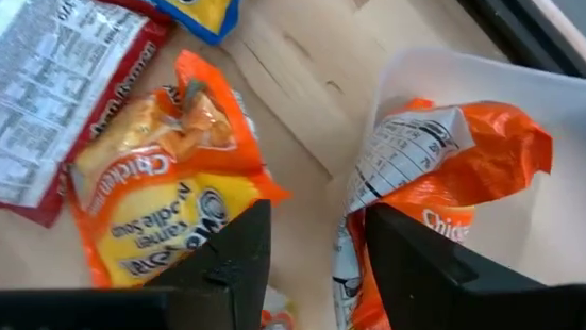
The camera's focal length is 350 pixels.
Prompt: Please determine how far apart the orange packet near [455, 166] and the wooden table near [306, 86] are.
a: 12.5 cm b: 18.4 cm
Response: a: 12.5 cm

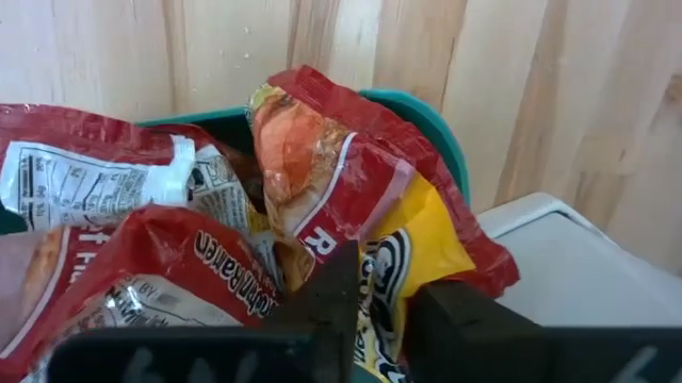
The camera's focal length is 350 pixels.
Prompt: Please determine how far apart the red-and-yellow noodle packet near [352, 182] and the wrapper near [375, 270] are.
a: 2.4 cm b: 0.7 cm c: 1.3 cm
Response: a: 2.4 cm

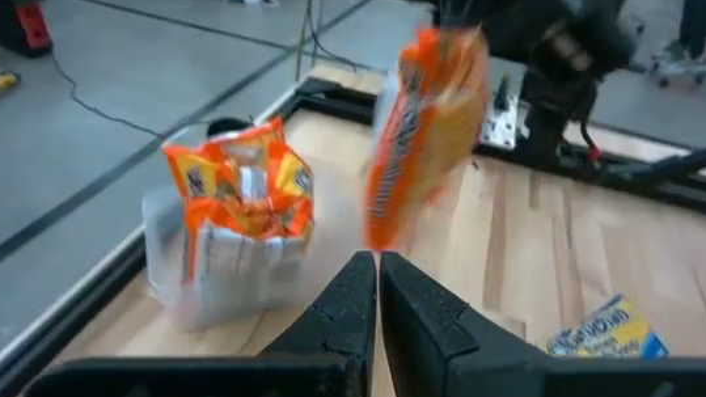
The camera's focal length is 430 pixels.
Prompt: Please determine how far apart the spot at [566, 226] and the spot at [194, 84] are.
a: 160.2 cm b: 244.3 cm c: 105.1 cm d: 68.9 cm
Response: b: 244.3 cm

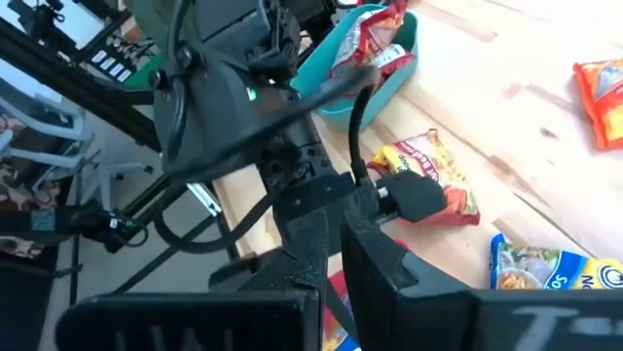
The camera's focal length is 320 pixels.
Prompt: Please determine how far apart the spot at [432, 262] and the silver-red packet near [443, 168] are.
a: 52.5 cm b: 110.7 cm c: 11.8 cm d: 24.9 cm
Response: c: 11.8 cm

